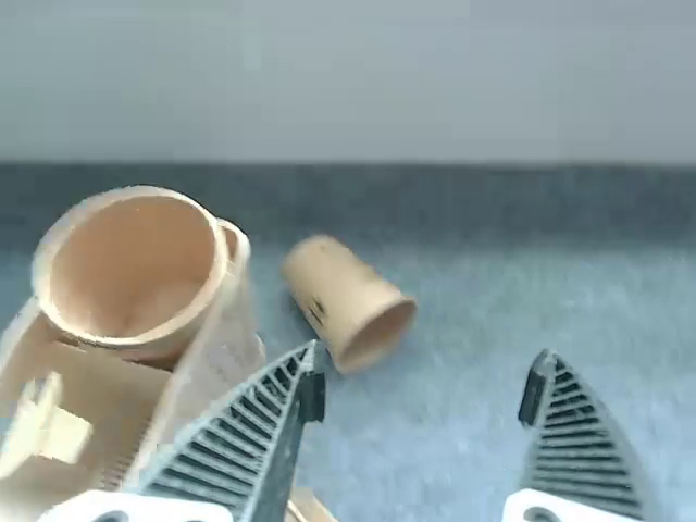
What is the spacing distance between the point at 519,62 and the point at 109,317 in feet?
1.075

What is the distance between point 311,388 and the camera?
0.116 m

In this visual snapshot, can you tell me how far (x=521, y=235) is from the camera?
16.87 inches

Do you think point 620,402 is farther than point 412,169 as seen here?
No

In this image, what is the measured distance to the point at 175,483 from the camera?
0.080m

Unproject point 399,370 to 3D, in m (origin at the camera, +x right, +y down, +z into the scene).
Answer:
(0.028, 0.081, 0.366)

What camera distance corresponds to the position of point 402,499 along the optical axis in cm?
32.2

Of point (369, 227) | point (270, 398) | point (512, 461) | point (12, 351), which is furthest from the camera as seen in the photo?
point (369, 227)

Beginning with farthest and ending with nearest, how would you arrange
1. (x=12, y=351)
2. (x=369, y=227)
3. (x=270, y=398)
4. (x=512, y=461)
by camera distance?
(x=369, y=227)
(x=512, y=461)
(x=12, y=351)
(x=270, y=398)

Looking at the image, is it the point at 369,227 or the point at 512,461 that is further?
the point at 369,227

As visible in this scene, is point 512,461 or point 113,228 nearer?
point 113,228

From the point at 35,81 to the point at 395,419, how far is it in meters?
0.365

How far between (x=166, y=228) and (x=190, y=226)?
0.014m

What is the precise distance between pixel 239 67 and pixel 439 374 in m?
0.272

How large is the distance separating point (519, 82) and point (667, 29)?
105 mm

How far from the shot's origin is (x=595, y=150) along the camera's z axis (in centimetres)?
46.4

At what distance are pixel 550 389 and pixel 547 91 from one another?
35.4 centimetres

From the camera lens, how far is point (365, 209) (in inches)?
17.61

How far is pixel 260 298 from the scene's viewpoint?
15.75 inches

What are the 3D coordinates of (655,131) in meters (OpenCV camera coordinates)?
(0.265, -0.118, 0.445)

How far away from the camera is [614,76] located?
0.388 metres

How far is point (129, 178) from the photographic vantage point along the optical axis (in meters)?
0.468

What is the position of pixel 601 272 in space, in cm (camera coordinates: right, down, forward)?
(19.9, 0.9, 40.7)
